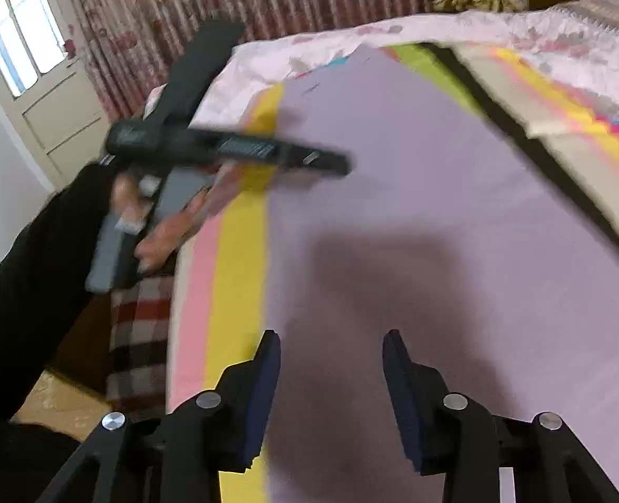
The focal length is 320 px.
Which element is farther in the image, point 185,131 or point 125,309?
point 125,309

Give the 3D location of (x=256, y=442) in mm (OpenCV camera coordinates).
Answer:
(-15, 51, 75)

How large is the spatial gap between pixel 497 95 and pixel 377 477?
0.453 metres

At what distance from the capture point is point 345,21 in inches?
60.77

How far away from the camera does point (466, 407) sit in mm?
67

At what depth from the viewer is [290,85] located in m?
0.494

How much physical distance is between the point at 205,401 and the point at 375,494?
124 mm

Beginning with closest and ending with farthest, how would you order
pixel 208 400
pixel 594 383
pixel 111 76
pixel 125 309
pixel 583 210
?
pixel 208 400
pixel 594 383
pixel 583 210
pixel 125 309
pixel 111 76

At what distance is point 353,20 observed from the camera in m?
1.547

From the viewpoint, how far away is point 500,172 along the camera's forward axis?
0.258 meters

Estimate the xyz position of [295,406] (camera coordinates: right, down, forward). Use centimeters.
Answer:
(-1.0, 9.3, 17.9)

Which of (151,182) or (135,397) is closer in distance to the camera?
(151,182)

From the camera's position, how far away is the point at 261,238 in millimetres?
277

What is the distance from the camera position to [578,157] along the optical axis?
0.830 feet

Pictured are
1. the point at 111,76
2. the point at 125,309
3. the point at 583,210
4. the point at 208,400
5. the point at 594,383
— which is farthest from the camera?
the point at 111,76

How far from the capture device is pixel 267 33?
4.992 ft

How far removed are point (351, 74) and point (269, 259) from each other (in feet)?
1.169

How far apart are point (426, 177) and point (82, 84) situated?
2177mm

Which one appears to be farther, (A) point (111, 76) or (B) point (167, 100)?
(A) point (111, 76)

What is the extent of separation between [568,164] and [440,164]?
150 millimetres

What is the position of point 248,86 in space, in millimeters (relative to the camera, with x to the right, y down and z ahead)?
(-152, -399, 703)

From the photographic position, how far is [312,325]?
8.36 inches

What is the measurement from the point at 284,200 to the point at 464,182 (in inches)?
6.55
